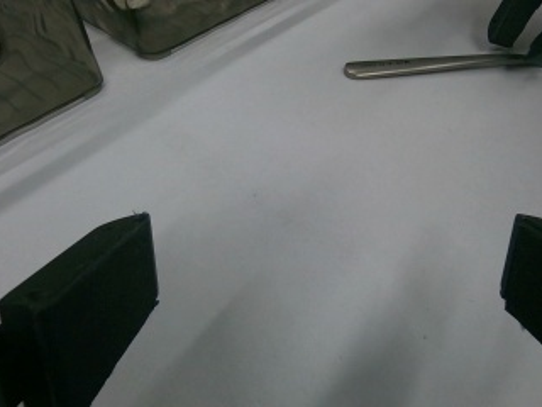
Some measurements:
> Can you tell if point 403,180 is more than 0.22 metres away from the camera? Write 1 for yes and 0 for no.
0
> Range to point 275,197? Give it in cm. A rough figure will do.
15 centimetres.
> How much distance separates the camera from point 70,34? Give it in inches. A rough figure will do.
Close to 6 inches.
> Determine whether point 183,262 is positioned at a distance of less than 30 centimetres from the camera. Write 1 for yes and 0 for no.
1
